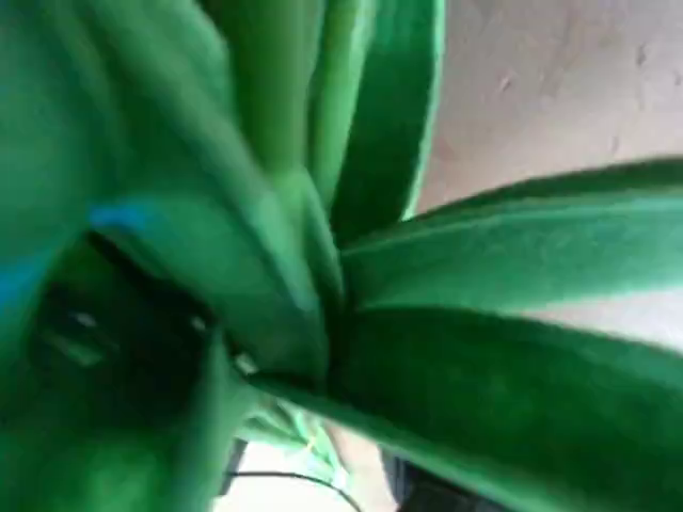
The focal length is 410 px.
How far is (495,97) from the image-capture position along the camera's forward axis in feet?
0.289

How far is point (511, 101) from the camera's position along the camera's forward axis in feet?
0.290

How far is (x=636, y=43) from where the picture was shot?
7.9 cm

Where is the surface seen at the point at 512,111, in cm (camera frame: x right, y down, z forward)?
(3.7, -3.3, 9.0)

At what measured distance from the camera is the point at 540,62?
83 millimetres

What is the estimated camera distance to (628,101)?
86mm

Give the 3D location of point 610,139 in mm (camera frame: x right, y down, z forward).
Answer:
(59, -27, 91)

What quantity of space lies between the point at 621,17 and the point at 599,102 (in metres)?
0.016

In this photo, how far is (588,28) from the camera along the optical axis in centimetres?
7.8

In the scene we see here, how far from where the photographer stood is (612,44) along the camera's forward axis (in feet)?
0.261

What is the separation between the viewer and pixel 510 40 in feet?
0.266

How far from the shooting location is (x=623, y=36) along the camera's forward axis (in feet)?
0.257

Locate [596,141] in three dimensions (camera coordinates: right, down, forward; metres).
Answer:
(0.056, -0.027, 0.092)
